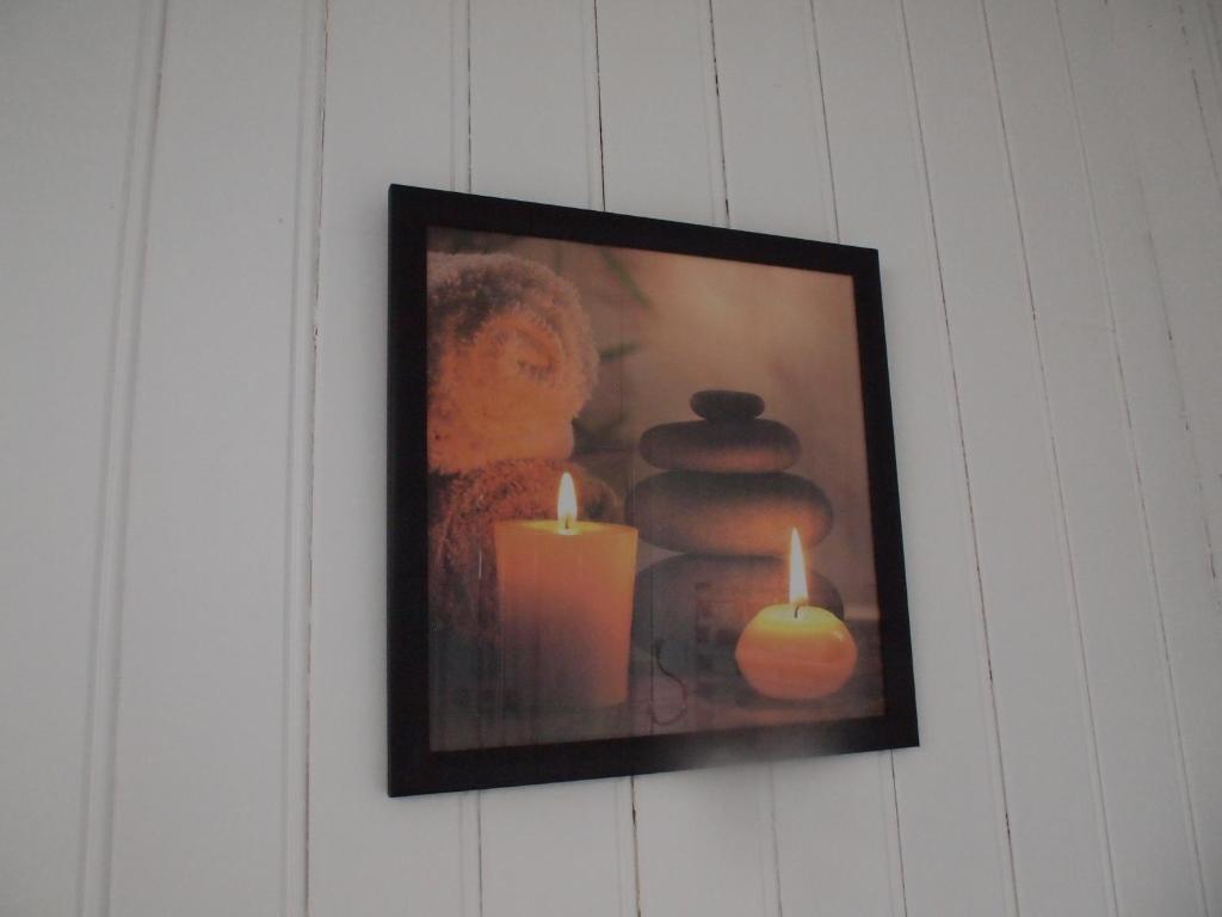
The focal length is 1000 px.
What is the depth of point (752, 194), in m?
0.708
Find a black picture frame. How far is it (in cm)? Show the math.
Pixel: (415, 508)
Endpoints: (523, 204), (684, 767)
Size in the image = √((684 − 523)² + (767 − 204)²) = 586 px
Real size ≈ 35.3 cm
Distance = focal length × real size ÷ size in the image = 1000 × 35.3 ÷ 586 = 60.2 cm
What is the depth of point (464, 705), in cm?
56.8
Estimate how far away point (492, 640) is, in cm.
57.8
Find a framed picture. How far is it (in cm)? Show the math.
Pixel: (631, 499)
Endpoints: (563, 210), (701, 763)
Size in the image = √((701 − 563)² + (763 − 210)²) = 570 px
Real size ≈ 35.2 cm
Distance = focal length × real size ÷ size in the image = 1000 × 35.2 ÷ 570 = 61.8 cm
